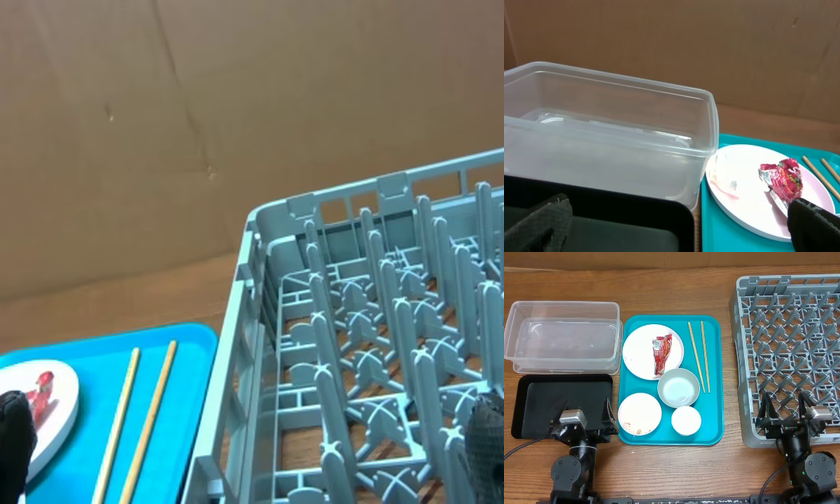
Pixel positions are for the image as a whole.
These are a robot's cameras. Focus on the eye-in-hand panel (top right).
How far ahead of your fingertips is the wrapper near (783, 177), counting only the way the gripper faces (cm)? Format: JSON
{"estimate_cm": 19.7}

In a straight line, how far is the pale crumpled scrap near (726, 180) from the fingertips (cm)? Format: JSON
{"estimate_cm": 26.8}

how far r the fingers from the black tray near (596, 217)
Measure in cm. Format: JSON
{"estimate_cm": 20.5}

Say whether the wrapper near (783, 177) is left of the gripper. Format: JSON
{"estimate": false}

